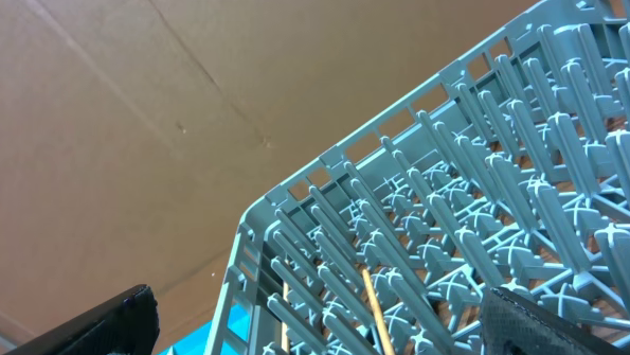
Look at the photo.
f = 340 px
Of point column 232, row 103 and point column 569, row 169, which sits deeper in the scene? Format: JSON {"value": "point column 232, row 103"}
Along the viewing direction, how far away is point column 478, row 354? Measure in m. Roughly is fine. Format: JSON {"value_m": 0.23}
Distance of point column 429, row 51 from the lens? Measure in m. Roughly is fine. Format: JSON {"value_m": 0.55}
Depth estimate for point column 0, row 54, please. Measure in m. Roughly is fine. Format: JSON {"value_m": 0.56}
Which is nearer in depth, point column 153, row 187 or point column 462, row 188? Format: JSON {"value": "point column 462, row 188"}
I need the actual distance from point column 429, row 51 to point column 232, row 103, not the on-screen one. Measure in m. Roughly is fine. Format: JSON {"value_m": 0.34}
